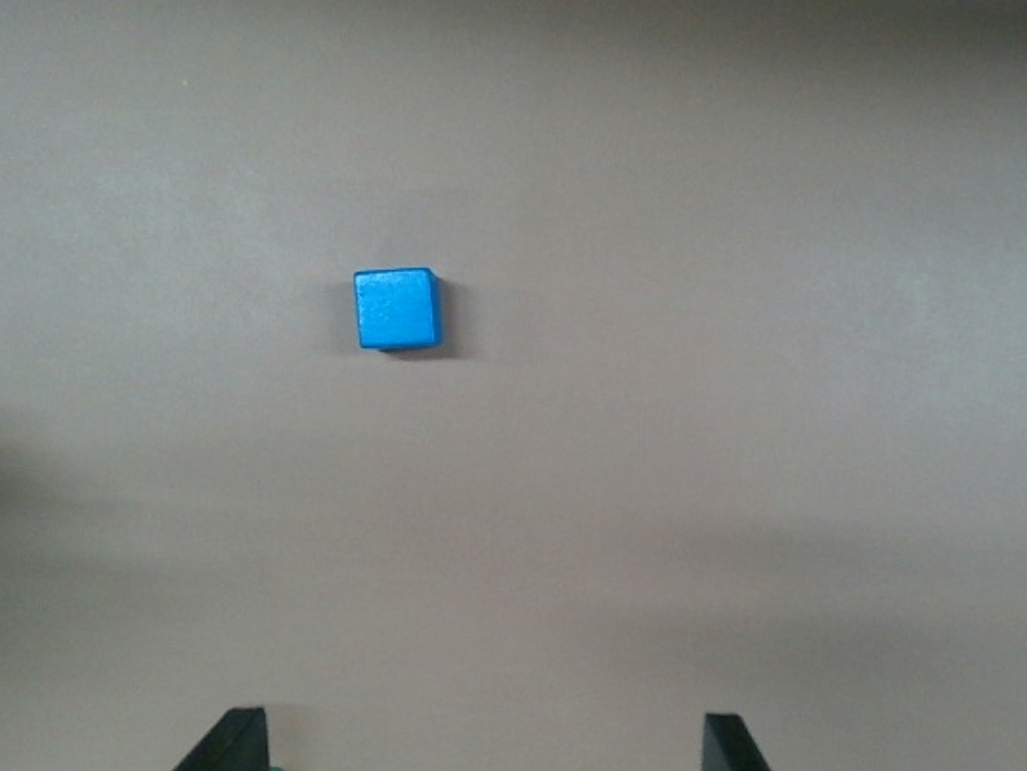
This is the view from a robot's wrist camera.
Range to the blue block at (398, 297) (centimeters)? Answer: Approx. 48.2 cm
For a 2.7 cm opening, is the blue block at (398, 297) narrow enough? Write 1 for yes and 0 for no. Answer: 0
